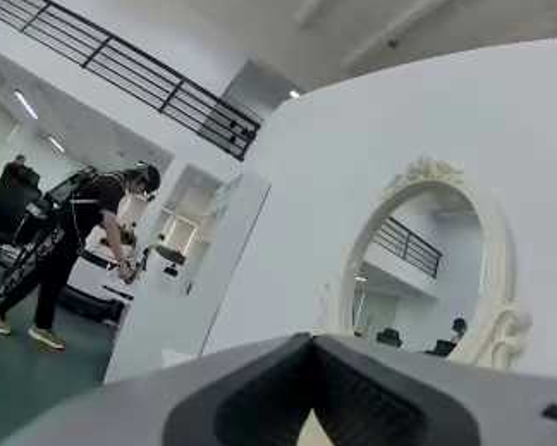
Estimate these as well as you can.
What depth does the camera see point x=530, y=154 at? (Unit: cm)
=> 47 cm
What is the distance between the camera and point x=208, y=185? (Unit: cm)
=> 441 cm
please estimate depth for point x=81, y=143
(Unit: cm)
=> 465 cm
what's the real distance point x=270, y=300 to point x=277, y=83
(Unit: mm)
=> 5010 mm
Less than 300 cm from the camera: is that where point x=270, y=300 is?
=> yep
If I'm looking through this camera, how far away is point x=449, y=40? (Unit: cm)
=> 369 cm
